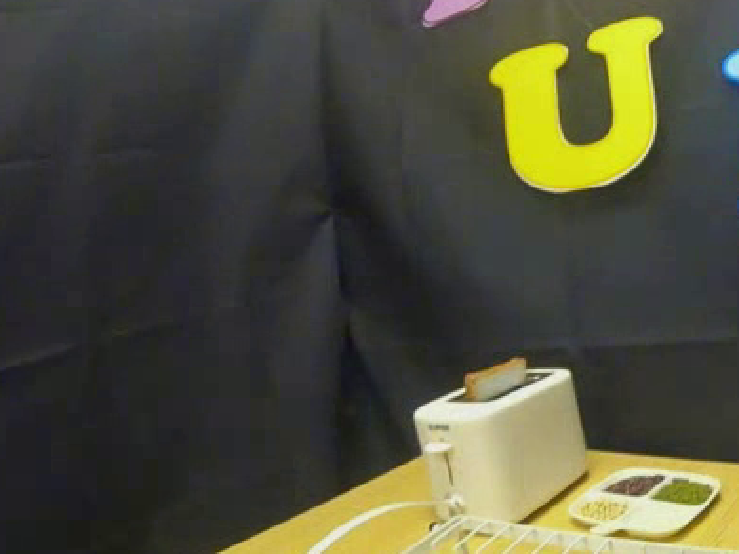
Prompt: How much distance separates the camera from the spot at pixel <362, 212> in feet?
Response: 4.2 feet

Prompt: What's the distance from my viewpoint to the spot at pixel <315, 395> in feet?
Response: 4.2 feet

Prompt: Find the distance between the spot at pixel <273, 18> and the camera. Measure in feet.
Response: 4.3 feet

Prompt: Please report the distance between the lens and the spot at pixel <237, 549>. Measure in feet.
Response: 2.6 feet

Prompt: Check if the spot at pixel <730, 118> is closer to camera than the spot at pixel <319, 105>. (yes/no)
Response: Yes

